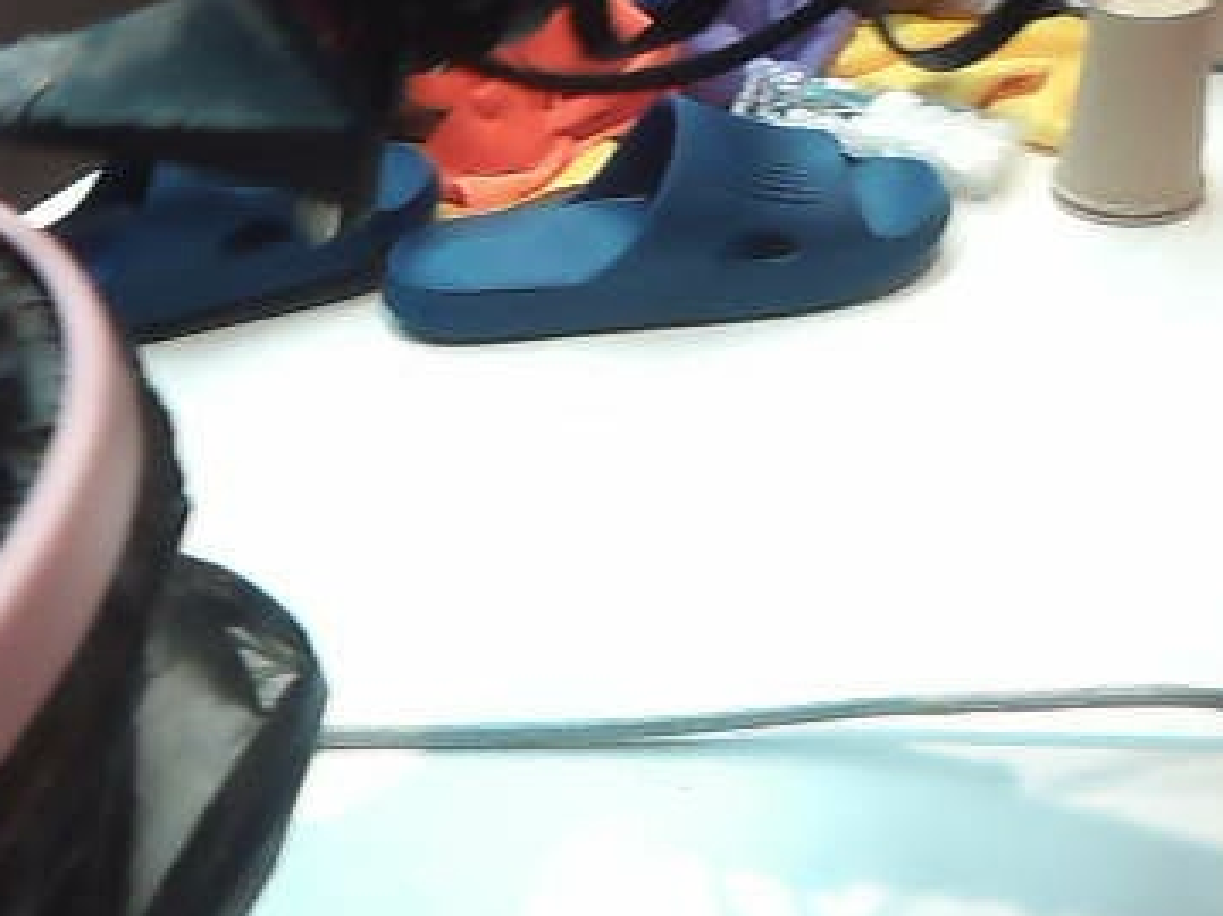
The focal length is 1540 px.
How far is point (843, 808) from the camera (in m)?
0.49
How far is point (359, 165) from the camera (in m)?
0.31
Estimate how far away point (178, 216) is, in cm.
77.0
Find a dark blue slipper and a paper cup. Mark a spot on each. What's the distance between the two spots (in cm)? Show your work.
Dark blue slipper: at (723, 216), depth ≈ 72.8 cm
Paper cup: at (1132, 165), depth ≈ 76.5 cm
Gap in the image plane ≈ 20.8 cm
Depth gap = 76.5 − 72.8 = 3.7 cm
Total distance = √(gap in the image plane² + depth gap²) = √(20.8² + 3.7²) = 21.1 cm
